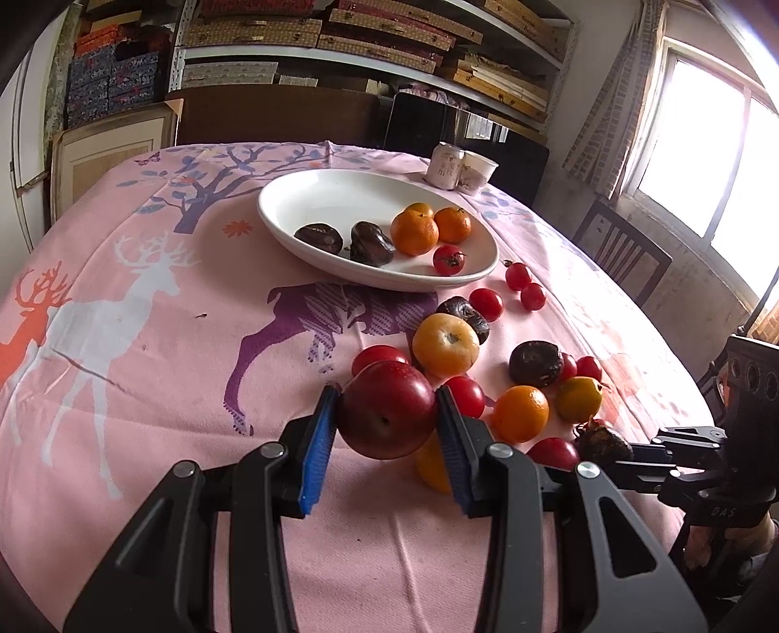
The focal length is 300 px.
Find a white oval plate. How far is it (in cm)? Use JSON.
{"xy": [302, 200], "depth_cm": 31.6}
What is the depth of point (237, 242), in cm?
25.1
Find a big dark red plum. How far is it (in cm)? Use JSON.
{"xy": [387, 409], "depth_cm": 10.2}
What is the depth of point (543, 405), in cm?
16.0
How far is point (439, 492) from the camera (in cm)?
13.5
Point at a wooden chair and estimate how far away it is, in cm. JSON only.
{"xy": [623, 253], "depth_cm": 75.5}
